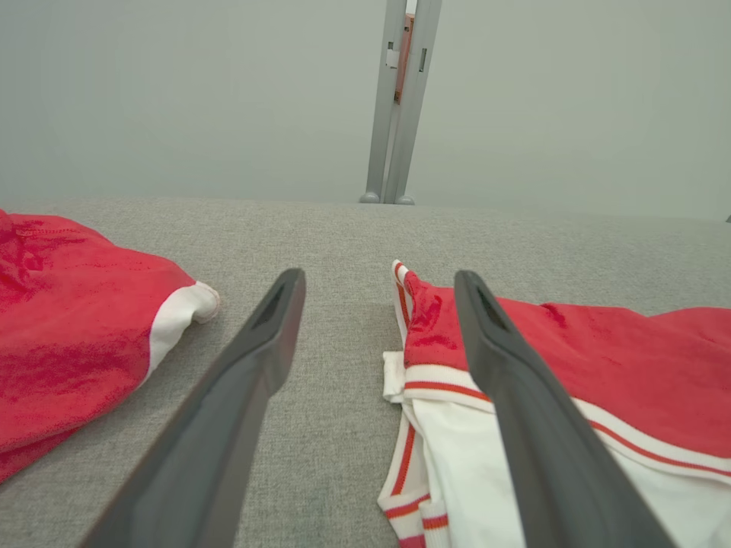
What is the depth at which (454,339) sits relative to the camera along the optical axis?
0.199 m

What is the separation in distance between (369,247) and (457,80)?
1.522ft

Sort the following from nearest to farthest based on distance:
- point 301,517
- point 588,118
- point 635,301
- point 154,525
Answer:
point 154,525 < point 301,517 < point 635,301 < point 588,118

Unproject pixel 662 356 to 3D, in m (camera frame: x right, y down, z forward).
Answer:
(0.169, 0.047, 0.207)

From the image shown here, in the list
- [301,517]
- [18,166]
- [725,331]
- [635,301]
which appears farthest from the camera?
[18,166]

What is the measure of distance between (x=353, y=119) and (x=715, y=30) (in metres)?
0.704

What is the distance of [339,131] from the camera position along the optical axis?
660mm

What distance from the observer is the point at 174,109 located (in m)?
0.593

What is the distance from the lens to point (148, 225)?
0.323 m

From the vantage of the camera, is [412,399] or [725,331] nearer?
[412,399]

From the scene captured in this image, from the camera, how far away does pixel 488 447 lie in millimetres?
166

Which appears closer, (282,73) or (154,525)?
(154,525)

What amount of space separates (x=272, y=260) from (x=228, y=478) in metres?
0.235

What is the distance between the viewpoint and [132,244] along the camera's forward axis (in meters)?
0.294

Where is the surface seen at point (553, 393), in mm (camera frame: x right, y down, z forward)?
(35, 22, 68)

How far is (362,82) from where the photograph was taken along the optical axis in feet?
2.023

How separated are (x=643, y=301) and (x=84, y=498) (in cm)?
38.0

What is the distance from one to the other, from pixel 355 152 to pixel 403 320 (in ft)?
1.692

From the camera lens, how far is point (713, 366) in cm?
20.6

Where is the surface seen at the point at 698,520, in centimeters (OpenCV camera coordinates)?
(14.3, 10.6, 15.3)

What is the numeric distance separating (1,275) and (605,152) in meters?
0.941

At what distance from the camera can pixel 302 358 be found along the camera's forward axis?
216mm

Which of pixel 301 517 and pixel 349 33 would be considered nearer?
pixel 301 517
